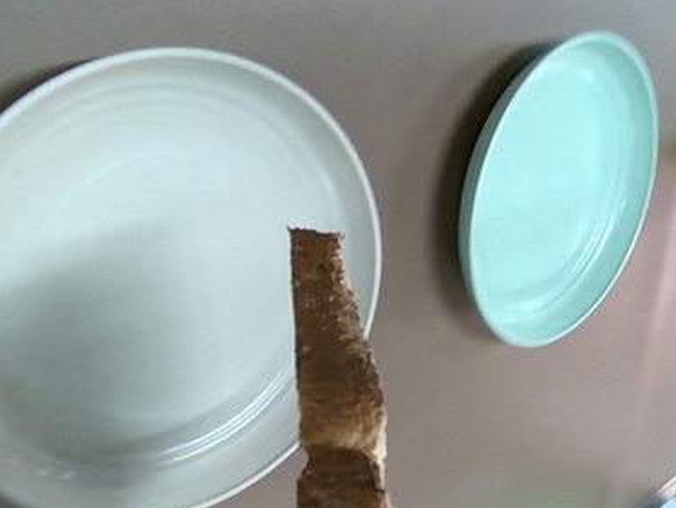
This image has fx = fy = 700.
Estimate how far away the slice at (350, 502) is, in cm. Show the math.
Actual span ≈ 1.7 cm
Opposite edges: (297, 504), (389, 501)
Span in pixels = √((389 − 297)² + (504 − 501)²) = 92 px
Depth = focal length × actual span ÷ span in pixels = 700 × 1.7 ÷ 92 = 12.9 cm
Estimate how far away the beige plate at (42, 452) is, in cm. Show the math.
Actual span ≈ 19.0 cm
Opposite edges: (0, 495), (276, 75)
Span in pixels = √((276 − 0)² + (495 − 75)²) = 503 px
Depth = focal length × actual span ÷ span in pixels = 700 × 19.0 ÷ 503 = 26.4 cm
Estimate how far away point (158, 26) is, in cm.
26.2
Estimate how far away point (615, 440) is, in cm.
69.8
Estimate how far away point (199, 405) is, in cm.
32.5
